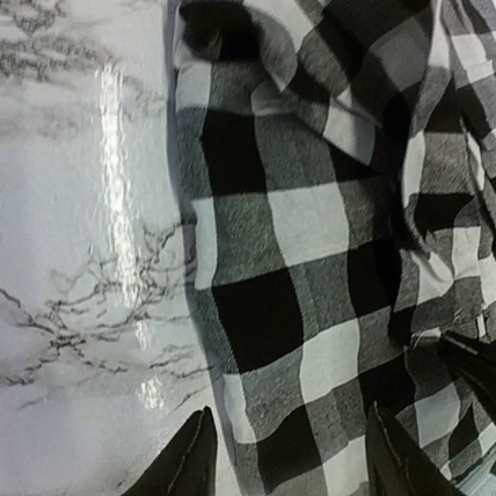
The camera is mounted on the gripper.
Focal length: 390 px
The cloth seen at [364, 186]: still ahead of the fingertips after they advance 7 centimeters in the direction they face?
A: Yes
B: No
A

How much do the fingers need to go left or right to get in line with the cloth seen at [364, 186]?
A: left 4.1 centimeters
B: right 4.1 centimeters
B

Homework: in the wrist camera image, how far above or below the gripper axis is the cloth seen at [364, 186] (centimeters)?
Up 1.9 centimeters

